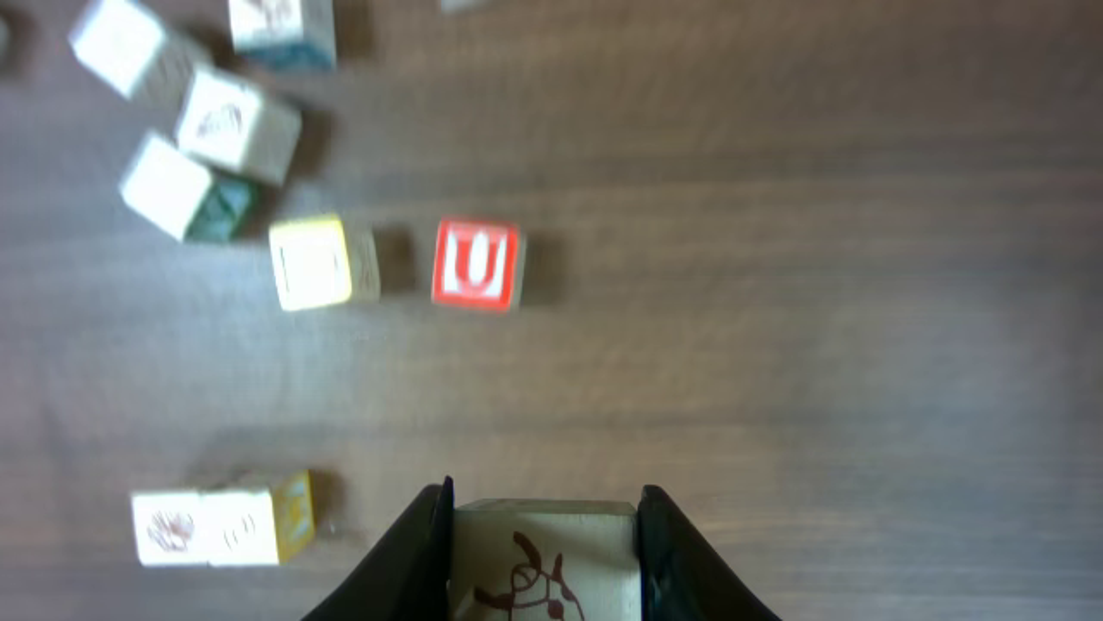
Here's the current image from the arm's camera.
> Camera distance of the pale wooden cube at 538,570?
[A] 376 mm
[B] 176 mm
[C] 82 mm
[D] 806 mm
C
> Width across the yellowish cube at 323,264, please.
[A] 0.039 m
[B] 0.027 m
A
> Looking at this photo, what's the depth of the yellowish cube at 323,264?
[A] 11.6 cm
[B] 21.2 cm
B
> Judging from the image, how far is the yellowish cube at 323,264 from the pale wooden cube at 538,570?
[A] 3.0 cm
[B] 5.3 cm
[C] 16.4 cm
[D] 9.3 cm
C
